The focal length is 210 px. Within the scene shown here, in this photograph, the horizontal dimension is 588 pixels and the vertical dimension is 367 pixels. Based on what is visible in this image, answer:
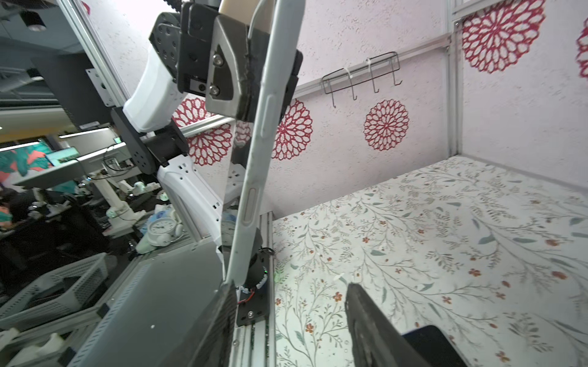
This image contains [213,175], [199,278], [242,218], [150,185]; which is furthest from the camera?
[150,185]

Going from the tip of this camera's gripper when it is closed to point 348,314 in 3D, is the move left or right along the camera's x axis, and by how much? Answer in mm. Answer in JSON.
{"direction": "right", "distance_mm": 23}

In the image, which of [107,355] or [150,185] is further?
[150,185]

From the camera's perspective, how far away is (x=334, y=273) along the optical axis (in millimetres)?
464

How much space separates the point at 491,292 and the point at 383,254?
176mm

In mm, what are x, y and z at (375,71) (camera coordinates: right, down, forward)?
(266, -322, 652)

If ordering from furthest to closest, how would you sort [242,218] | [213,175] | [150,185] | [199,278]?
[150,185]
[213,175]
[199,278]
[242,218]

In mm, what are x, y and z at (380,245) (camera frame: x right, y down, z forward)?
(214, 146, 492)

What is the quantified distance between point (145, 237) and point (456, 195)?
111.1 centimetres

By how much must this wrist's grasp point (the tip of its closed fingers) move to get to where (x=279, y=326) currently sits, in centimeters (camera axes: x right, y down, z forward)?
(-2.4, 21.4, 30.2)

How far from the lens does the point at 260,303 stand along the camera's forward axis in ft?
1.455

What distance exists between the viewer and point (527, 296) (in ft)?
1.030

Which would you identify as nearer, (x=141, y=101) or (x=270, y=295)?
(x=141, y=101)

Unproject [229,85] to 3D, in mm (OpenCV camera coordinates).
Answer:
(-46, -64, 150)

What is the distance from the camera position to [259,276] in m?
0.483

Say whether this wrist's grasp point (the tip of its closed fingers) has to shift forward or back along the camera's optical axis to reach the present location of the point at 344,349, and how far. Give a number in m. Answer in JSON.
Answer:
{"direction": "forward", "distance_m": 0.235}

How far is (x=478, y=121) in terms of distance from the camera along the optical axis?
0.671 metres

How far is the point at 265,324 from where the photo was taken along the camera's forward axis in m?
0.409

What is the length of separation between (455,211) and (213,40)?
611 millimetres

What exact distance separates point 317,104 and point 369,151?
25.6 centimetres

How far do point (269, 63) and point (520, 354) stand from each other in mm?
436

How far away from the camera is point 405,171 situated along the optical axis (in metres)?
0.810

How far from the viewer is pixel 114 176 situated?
0.787 metres

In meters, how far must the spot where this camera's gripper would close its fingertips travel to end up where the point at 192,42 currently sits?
0.176

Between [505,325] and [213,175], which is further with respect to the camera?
[213,175]

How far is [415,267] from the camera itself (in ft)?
1.351

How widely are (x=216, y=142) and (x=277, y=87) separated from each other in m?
0.664
